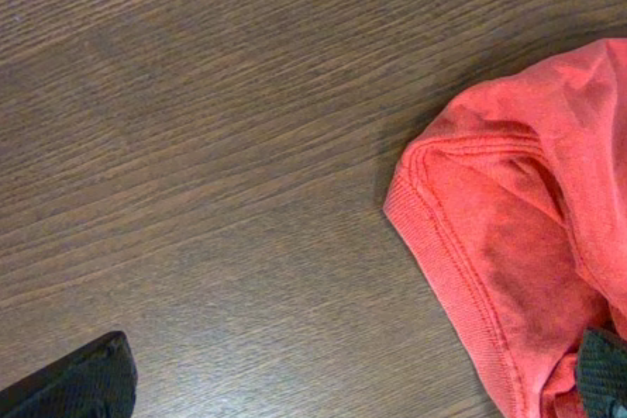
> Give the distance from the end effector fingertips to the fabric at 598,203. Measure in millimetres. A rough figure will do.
~139 millimetres
